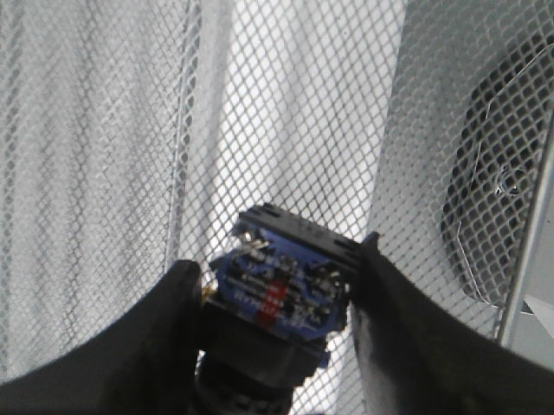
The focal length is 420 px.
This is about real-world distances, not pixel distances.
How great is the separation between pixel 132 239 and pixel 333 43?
0.519 feet

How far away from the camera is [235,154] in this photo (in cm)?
23.7

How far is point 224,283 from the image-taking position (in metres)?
0.110

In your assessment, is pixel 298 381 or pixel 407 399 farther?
pixel 298 381

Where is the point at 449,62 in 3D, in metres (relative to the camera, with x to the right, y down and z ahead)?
(0.088, -0.064, 0.218)

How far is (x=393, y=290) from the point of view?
0.305ft

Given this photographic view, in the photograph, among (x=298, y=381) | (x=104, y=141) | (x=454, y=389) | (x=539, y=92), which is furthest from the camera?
(x=104, y=141)

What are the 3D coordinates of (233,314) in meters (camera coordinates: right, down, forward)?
(-0.011, 0.032, 0.108)

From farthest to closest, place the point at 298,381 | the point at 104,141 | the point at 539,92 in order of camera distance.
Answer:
1. the point at 104,141
2. the point at 539,92
3. the point at 298,381

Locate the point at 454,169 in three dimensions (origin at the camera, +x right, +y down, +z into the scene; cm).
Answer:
(9.3, -1.0, 22.4)

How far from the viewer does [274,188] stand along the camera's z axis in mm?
238

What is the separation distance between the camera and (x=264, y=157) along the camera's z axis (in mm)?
235

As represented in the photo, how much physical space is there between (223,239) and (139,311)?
0.519 feet

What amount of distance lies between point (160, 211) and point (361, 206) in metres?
0.115

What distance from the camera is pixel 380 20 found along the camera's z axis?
21.6cm

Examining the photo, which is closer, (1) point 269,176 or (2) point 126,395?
(2) point 126,395

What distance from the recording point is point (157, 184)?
0.244 meters

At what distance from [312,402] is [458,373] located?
21.7 centimetres

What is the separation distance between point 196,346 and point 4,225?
0.204 meters

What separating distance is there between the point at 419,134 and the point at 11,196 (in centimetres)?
23.5

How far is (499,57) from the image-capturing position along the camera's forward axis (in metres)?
0.213

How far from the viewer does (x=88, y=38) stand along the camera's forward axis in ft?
0.774
